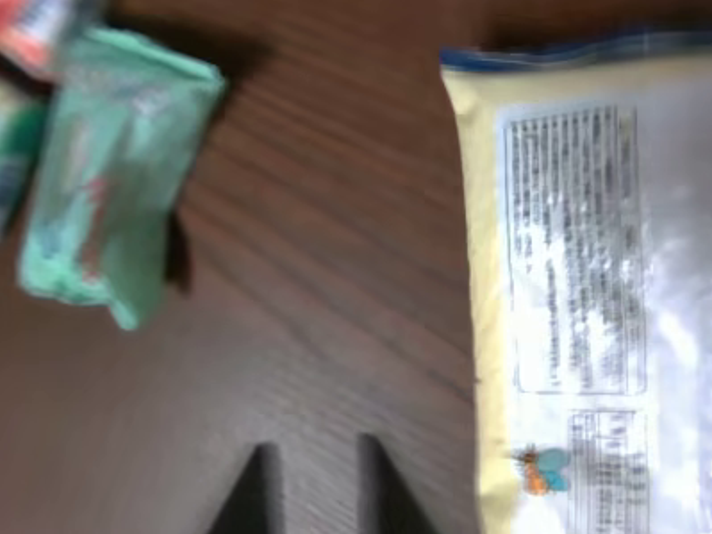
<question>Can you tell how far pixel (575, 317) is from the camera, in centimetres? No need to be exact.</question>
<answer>17 cm</answer>
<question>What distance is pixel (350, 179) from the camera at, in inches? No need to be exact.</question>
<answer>9 in</answer>
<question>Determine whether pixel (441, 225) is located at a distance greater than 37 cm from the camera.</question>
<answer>no</answer>
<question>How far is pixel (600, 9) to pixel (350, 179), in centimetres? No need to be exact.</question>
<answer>10 cm</answer>
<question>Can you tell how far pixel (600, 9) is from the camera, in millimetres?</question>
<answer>204 mm</answer>
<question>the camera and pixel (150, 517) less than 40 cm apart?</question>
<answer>yes</answer>
